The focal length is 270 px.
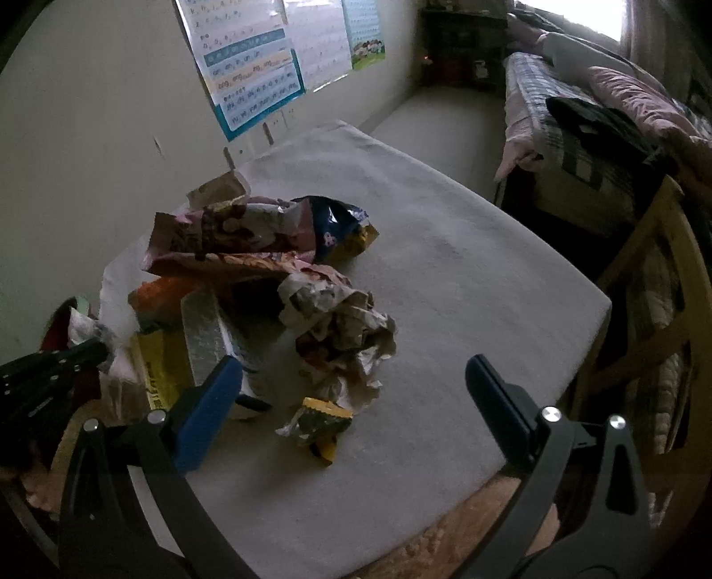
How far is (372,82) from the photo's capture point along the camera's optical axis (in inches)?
46.18

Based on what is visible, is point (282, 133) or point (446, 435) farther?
point (282, 133)

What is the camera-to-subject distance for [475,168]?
1037mm

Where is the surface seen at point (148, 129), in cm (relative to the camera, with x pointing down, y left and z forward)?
(-35.6, 48.2, 43.2)

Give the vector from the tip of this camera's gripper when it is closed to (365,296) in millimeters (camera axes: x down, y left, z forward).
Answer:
(-27, -6, 51)

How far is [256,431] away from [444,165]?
118.0 cm

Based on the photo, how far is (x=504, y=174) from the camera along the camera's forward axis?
404mm

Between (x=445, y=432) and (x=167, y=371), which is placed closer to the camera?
(x=445, y=432)

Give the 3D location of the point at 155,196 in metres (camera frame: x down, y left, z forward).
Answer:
(-0.211, 0.493, 0.527)

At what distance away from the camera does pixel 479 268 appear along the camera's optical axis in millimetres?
244

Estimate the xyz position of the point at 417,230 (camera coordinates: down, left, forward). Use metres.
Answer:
(-0.054, -0.067, 0.282)

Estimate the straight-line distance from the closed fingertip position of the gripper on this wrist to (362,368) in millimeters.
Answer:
63

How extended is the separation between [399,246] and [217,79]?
2.324 ft

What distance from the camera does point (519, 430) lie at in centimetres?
6.3

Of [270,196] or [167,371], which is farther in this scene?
[270,196]

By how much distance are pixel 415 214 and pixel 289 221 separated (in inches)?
5.85

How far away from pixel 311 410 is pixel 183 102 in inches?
29.14

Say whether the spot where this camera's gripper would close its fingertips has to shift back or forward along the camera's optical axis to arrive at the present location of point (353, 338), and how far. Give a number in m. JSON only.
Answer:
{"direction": "forward", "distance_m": 0.055}

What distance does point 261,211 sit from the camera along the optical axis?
0.652 ft

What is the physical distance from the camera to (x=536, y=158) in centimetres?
33.3

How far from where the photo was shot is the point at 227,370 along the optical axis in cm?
9.8

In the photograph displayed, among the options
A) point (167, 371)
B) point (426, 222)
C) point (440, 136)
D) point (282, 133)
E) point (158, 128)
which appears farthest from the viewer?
point (440, 136)

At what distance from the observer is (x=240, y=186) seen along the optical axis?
0.23m

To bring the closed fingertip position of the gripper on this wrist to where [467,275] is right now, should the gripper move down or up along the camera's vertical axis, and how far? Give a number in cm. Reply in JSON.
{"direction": "up", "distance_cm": 4.2}

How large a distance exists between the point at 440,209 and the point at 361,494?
11.44 inches

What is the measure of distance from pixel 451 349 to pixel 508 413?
0.14 metres

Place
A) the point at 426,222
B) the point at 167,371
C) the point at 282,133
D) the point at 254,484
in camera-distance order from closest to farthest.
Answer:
the point at 254,484
the point at 167,371
the point at 426,222
the point at 282,133
